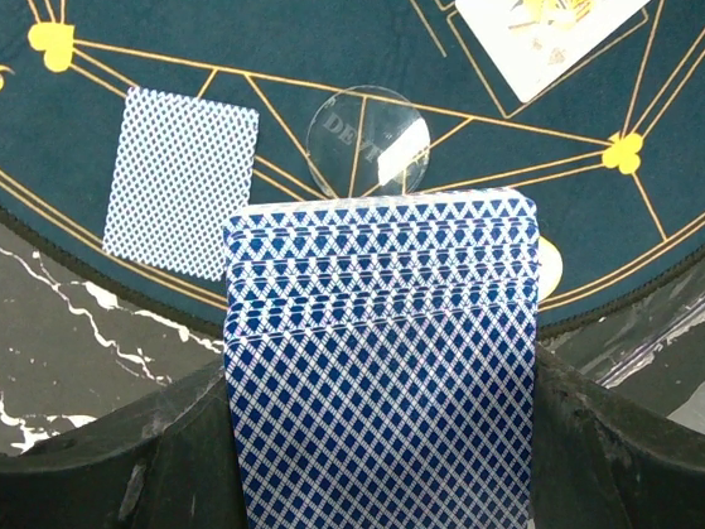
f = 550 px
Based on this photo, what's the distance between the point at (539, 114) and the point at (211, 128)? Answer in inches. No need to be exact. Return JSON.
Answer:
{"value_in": 7}
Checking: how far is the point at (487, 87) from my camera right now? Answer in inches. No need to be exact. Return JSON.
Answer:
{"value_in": 11}
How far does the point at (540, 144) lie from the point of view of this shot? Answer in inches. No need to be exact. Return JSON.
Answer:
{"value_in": 11}
